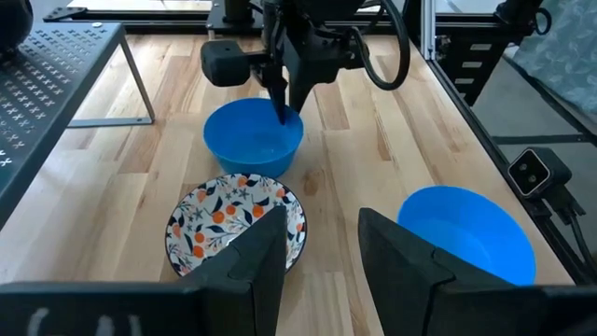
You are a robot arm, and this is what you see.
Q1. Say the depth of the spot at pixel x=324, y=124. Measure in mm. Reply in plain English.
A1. From the lens, the spot at pixel x=324, y=124 is about 446 millimeters away.

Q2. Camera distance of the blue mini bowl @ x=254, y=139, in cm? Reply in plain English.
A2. Looking through the camera, the blue mini bowl @ x=254, y=139 is about 41 centimeters away.

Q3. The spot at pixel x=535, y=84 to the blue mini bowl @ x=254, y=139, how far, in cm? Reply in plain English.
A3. The actual distance between the spot at pixel x=535, y=84 and the blue mini bowl @ x=254, y=139 is close to 274 centimeters.

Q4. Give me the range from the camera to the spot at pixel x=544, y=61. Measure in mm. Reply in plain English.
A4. From the viewpoint of this photo, the spot at pixel x=544, y=61 is 2280 millimeters away.

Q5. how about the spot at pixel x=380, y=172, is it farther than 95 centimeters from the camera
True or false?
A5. false

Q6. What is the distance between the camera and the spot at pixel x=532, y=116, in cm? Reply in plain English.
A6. The camera is separated from the spot at pixel x=532, y=116 by 202 centimeters.

